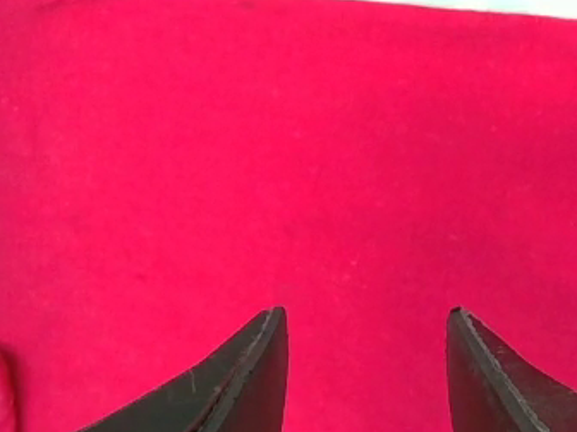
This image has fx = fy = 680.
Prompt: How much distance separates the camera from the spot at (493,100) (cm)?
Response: Around 22.3 cm

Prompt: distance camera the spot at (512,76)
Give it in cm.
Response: Around 22.0 cm

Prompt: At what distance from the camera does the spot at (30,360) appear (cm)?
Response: Around 31.6 cm

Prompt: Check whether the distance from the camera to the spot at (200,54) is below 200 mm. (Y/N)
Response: N

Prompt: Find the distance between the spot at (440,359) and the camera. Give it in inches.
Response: Around 9.4 in

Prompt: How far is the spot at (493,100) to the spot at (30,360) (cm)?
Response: Around 23.2 cm

